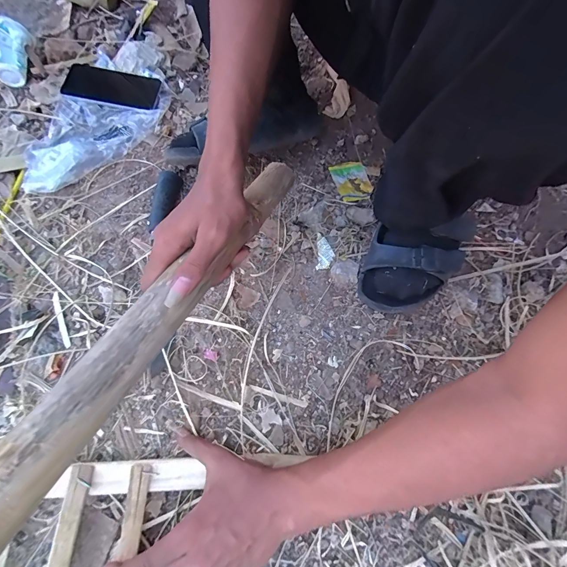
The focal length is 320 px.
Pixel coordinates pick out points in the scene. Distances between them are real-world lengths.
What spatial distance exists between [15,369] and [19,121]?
44.6cm

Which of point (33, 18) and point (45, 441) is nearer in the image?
point (45, 441)

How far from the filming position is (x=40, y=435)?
0.183 m

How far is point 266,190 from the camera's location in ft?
1.190

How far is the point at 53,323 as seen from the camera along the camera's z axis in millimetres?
395

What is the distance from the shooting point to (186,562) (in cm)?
27.7

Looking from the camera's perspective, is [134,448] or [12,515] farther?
[134,448]

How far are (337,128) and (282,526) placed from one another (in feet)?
1.840

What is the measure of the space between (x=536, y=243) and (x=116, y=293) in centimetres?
60.0

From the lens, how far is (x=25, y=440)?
0.180 m

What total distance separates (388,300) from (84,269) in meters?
0.404

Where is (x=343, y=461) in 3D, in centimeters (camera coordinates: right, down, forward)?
(4.9, 14.7, 26.8)

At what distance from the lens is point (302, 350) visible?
0.410 m

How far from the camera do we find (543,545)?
1.075ft

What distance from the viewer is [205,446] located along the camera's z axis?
33.7cm

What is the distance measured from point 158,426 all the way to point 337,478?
21.1 centimetres

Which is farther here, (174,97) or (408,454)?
(174,97)

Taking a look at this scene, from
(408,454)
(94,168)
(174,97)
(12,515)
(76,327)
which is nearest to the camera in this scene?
(12,515)

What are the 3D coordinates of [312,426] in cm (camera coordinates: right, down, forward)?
(3.3, 16.3, 37.2)

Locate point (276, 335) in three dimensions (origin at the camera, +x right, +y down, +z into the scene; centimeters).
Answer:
(-0.9, 6.8, 41.7)

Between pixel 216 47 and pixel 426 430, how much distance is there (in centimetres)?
37.2

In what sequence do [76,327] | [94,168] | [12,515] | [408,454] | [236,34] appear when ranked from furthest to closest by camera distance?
[94,168], [76,327], [236,34], [408,454], [12,515]

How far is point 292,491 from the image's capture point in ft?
0.921
